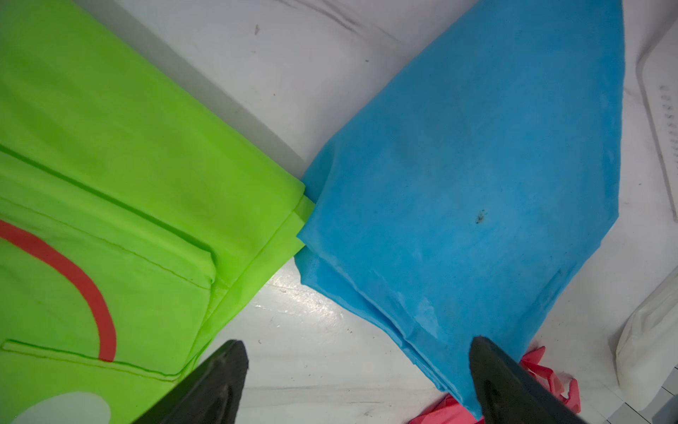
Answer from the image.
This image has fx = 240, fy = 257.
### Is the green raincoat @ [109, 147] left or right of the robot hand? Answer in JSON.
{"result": "left"}

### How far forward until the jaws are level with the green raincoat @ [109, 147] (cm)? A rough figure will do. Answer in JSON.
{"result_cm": 3}

